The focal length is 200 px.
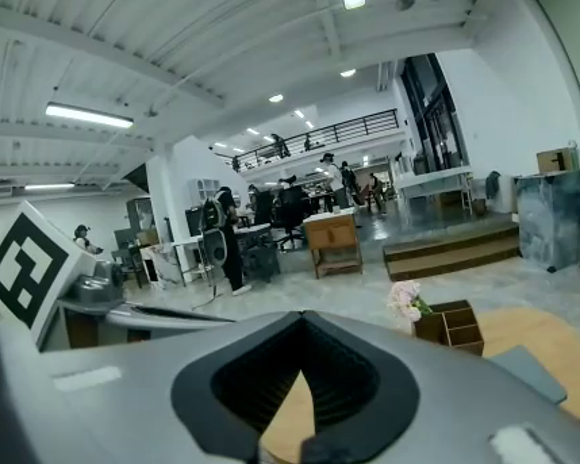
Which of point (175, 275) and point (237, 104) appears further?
point (175, 275)

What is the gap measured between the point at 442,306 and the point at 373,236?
224.2cm

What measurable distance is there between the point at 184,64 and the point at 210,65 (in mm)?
293

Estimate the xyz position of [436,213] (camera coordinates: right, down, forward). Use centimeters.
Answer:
(239.9, -27.6, 289.7)

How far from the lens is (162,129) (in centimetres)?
295.7

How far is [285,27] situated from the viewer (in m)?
1.377

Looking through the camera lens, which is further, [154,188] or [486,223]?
[154,188]

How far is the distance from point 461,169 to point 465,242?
118.3cm

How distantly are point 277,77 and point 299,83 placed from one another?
0.309 metres

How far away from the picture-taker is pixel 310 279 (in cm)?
248.7

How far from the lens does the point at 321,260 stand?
265.0 cm

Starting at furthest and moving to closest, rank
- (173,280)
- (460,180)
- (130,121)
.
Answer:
(173,280) → (460,180) → (130,121)

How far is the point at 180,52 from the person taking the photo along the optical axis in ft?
5.031

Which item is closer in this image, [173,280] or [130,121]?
[130,121]

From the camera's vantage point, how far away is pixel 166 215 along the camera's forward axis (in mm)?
3864

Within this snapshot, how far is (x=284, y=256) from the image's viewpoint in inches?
116.44

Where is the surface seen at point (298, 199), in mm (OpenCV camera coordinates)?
(133, -540, 3367)

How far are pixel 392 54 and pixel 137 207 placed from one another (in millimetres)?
5654

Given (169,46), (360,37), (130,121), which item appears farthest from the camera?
(130,121)

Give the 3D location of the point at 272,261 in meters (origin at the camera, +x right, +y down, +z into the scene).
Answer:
(-0.254, 0.430, 2.947)

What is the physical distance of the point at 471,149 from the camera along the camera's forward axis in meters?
2.390

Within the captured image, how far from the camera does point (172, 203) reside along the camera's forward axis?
132.79 inches

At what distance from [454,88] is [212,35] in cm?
351.9
